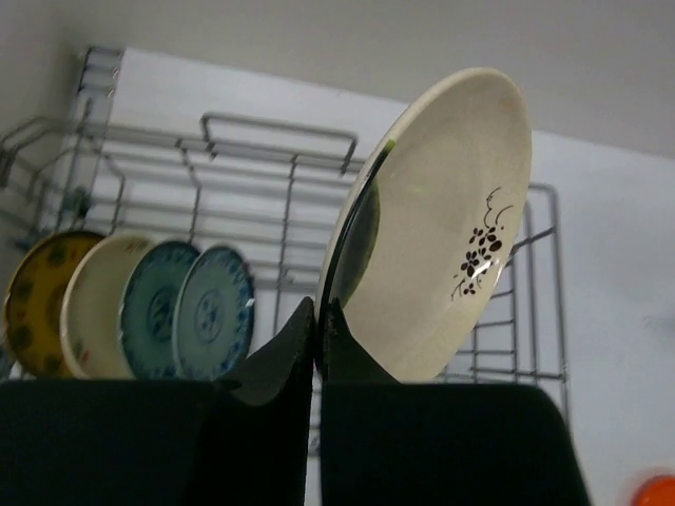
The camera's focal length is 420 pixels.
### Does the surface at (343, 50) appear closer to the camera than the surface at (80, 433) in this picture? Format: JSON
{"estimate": false}

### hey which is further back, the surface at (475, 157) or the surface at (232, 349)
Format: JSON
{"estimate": "surface at (232, 349)"}

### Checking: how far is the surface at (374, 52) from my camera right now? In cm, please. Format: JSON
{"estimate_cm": 51.6}

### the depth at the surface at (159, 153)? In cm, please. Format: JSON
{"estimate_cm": 52.1}

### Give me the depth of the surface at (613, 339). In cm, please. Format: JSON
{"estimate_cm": 61.0}

